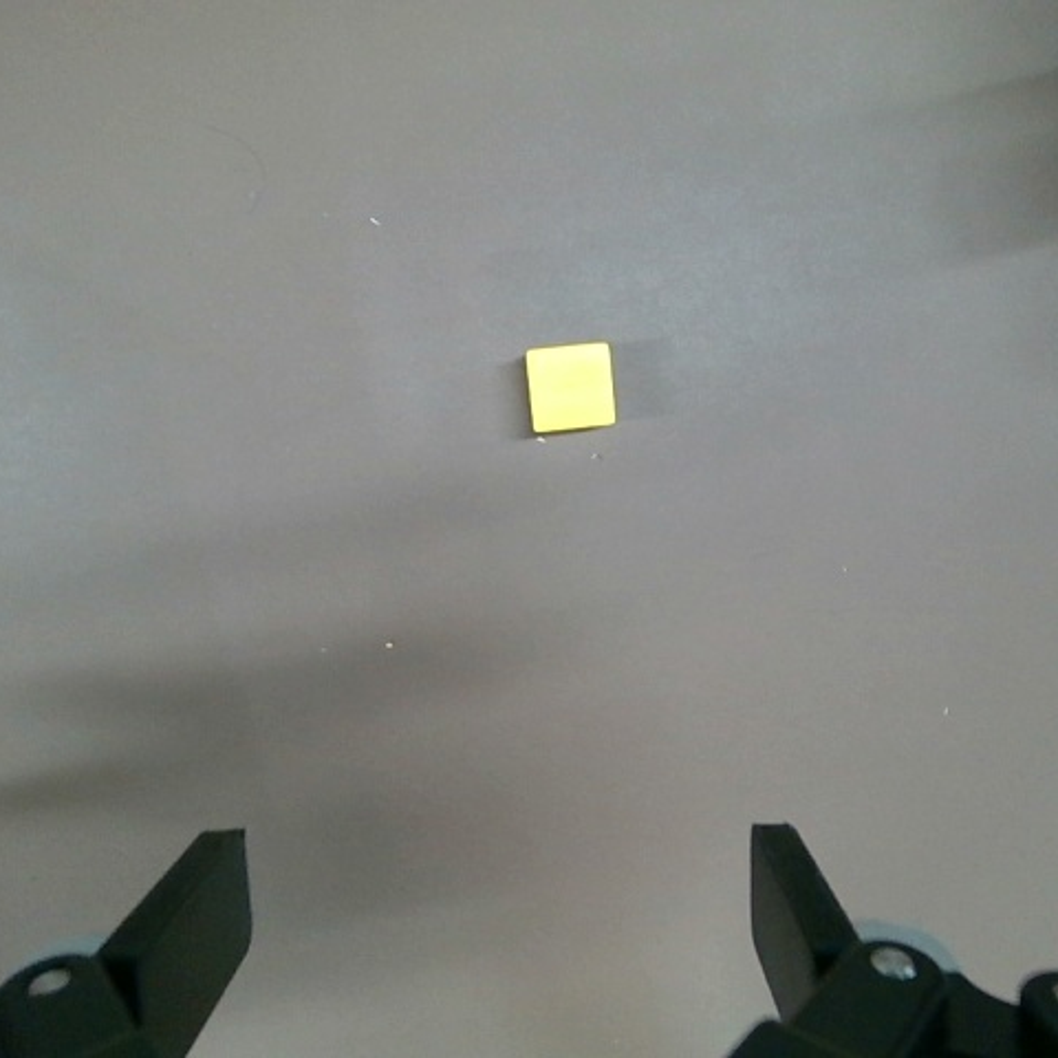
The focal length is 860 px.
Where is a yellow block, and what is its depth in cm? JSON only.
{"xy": [567, 375], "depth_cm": 51.0}
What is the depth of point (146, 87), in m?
0.516
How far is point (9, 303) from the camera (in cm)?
53.5
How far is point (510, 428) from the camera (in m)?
0.557
